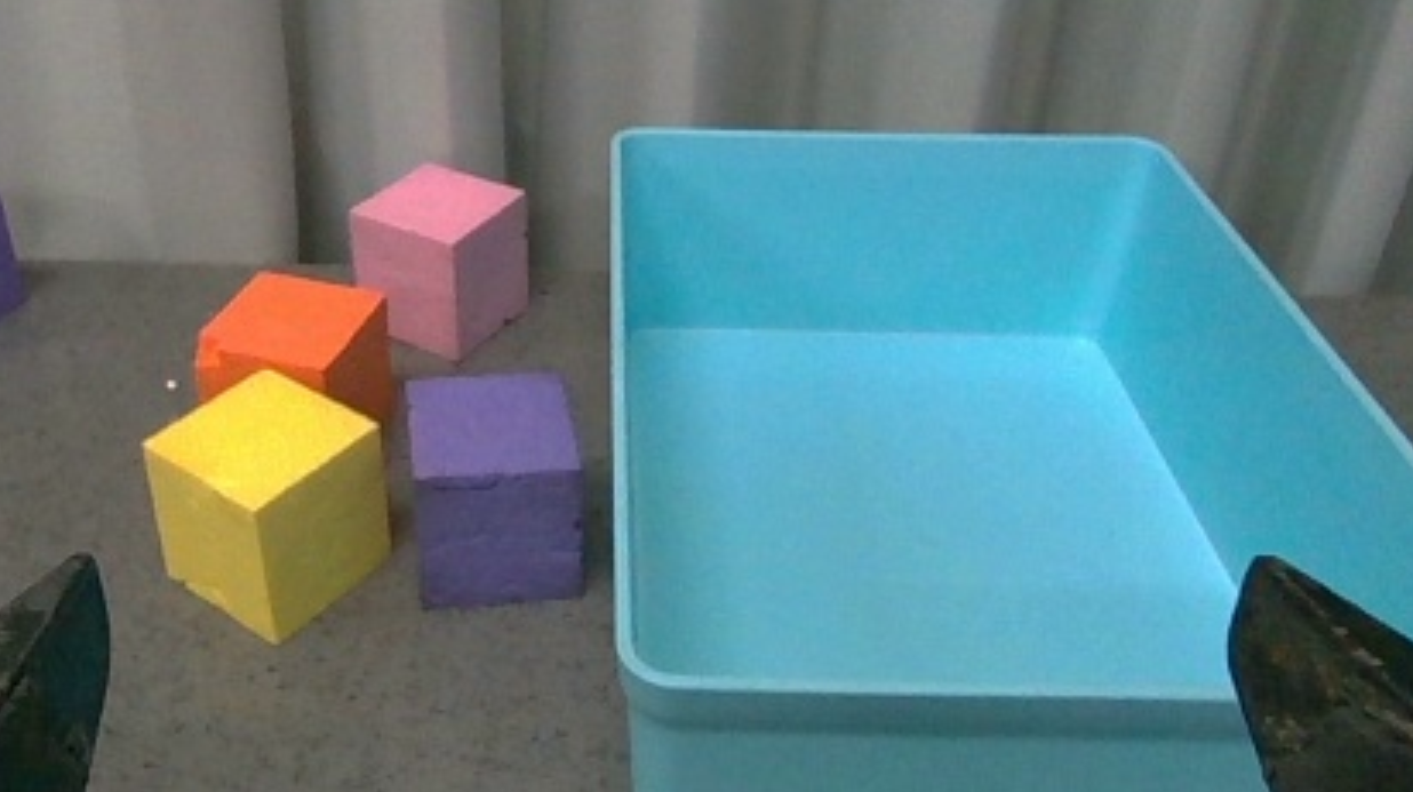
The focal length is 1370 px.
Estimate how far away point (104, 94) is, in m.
0.666
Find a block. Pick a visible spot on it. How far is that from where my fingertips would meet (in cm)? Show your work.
Where the fingertips would meet: pixel (637, 594), depth ≈ 10.0 cm
Block: pixel (272, 509), depth ≈ 44.8 cm
Ahead = object depth - fingertip depth = 44.8 - 10.0 = 34.8 cm
Right of the fingertips ≈ -9.2 cm
Down from the fingertips ≈ 5.0 cm
Straight-line distance = √(ahead² + right² + down²) = √(34.8² + (-9.2)² + 5.0²) = 36.3 cm
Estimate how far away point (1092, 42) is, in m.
0.700
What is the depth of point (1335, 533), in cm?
43.0
